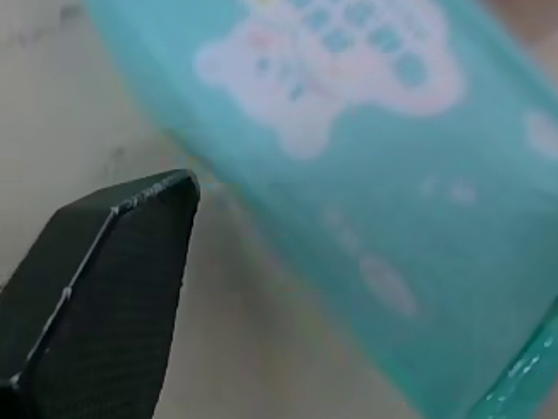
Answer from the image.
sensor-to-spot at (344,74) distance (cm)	9.9
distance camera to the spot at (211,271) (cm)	11.0
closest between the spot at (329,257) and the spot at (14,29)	spot at (329,257)
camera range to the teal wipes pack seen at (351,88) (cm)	9.9
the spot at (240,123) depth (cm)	9.9
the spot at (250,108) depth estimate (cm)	10.0
